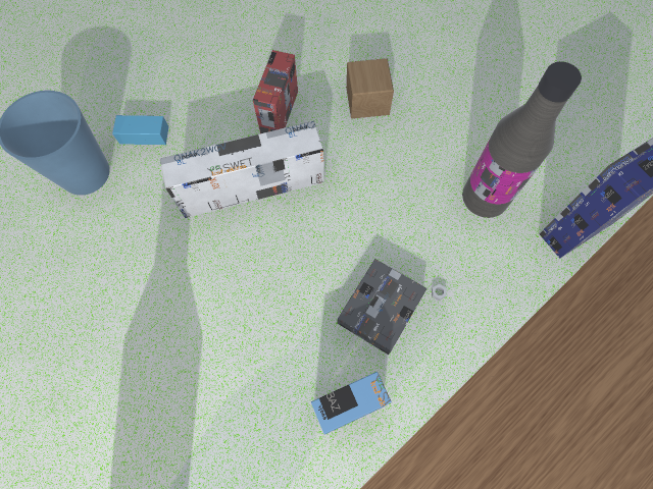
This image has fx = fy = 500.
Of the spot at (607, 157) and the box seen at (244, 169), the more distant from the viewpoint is the spot at (607, 157).
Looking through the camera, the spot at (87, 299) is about 60 cm away.
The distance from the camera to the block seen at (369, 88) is 64 cm.
